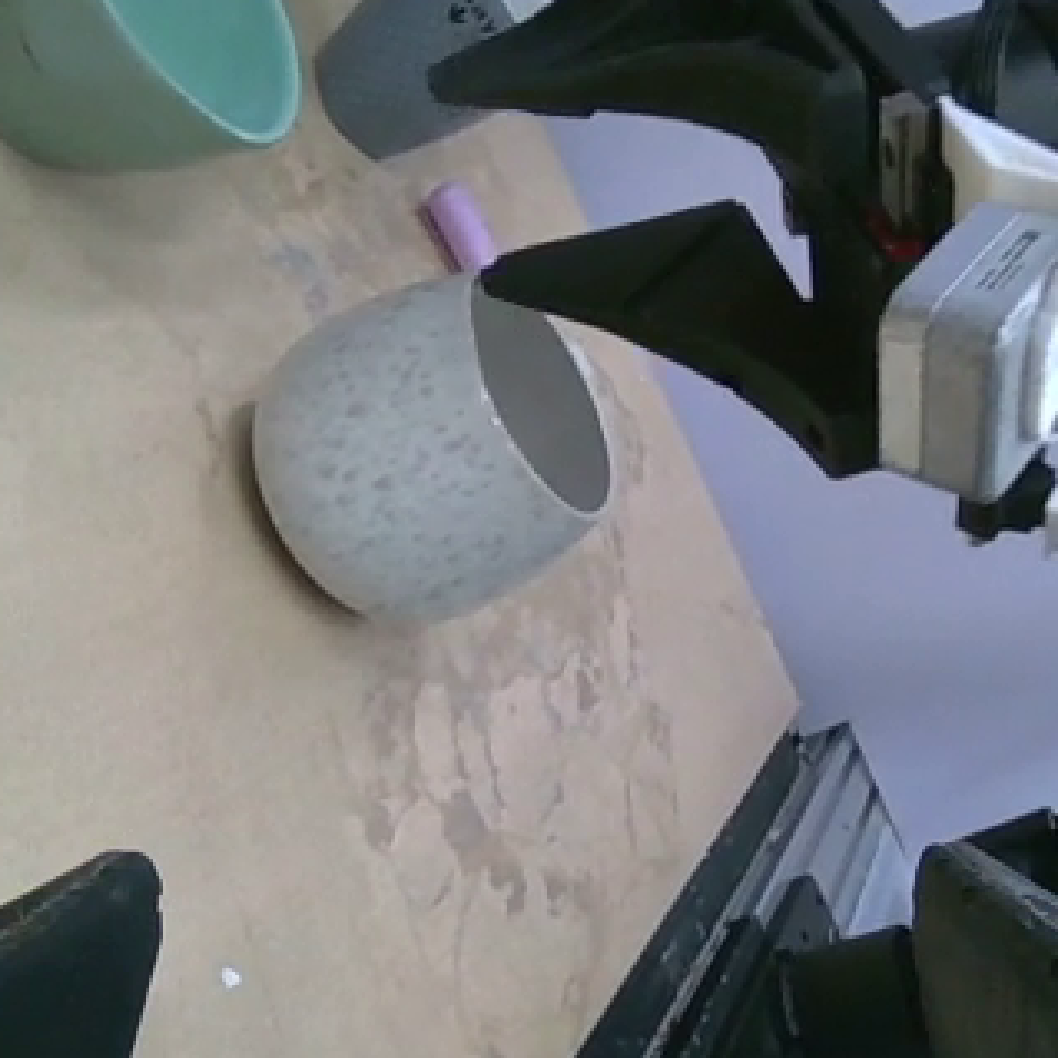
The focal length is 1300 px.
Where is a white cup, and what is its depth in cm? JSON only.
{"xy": [436, 462], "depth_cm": 34.3}
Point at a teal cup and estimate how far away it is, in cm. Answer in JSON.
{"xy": [127, 48], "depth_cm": 29.9}
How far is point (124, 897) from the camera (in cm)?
13.8
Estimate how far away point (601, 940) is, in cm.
47.4
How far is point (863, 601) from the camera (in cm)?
80.6
